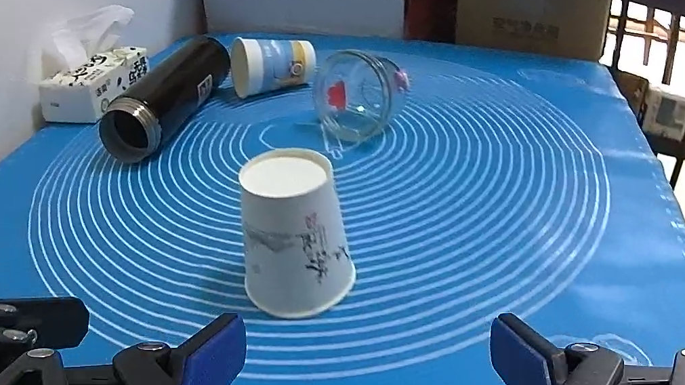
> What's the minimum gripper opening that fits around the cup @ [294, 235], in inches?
around 2.2 in
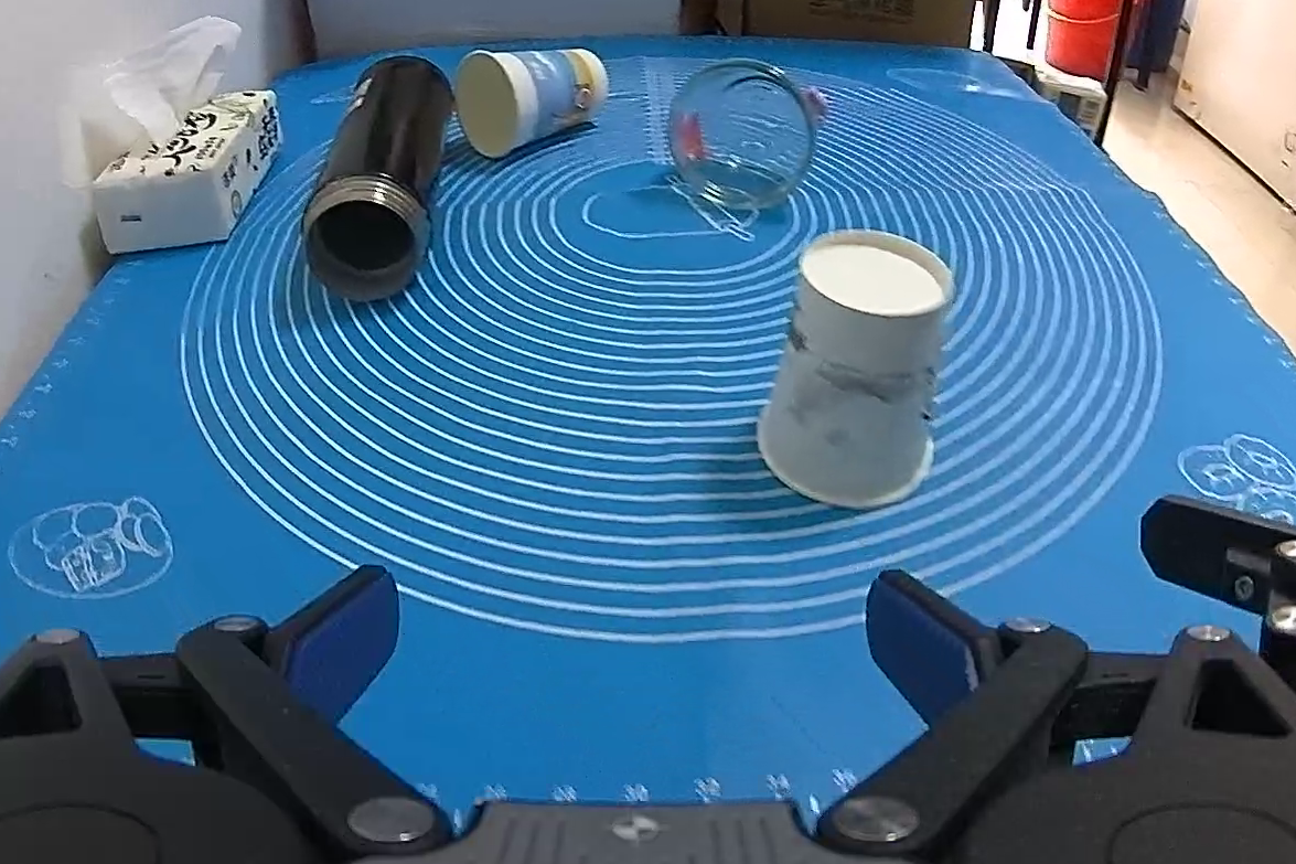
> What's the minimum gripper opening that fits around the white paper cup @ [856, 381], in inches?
around 2.1 in
